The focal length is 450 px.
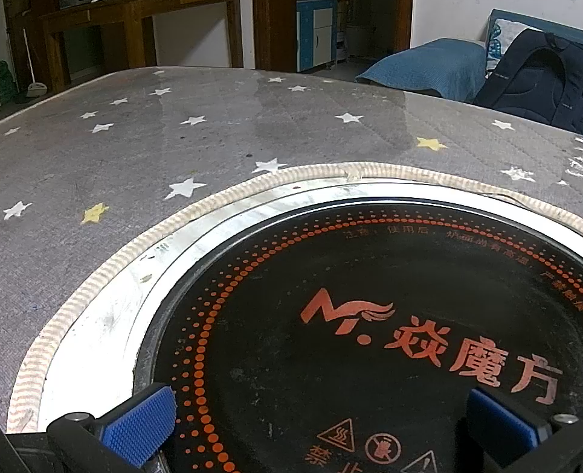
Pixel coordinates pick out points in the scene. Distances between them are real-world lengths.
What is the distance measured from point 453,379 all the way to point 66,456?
0.136 meters

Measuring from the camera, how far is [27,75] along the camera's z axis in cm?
349.5

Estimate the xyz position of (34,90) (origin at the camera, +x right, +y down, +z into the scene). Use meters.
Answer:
(-2.310, -1.359, 3.411)

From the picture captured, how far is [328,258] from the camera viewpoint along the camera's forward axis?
0.221 metres

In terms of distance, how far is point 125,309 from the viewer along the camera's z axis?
19.4 centimetres

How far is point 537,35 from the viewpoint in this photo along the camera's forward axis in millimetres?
1035

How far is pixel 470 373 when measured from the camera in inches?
6.18

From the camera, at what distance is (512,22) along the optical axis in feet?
4.565

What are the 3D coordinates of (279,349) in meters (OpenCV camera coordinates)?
(-0.005, 0.044, 0.173)

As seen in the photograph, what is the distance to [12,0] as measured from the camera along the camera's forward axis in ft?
10.567

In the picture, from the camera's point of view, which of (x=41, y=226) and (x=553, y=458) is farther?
(x=41, y=226)

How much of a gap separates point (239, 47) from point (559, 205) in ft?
7.678

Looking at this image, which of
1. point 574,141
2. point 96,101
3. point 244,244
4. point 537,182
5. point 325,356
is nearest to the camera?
point 325,356

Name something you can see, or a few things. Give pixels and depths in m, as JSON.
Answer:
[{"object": "round induction cooktop", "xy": [441, 300], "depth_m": 0.192}]

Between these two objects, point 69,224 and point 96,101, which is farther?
point 96,101

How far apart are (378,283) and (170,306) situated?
9.6 cm

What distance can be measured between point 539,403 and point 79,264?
22.6 centimetres

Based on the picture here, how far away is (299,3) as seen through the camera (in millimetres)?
2673
